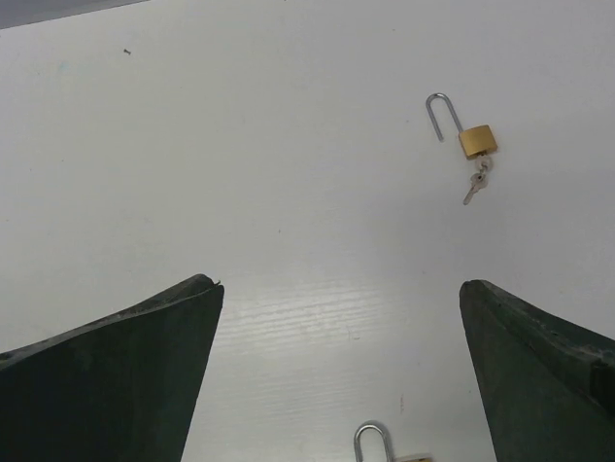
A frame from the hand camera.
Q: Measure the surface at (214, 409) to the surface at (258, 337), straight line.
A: 3.0 inches.
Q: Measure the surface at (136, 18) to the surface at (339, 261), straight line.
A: 15.7 inches.
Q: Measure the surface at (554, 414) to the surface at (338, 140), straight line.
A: 14.8 inches.
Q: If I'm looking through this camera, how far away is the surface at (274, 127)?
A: 17.8 inches.
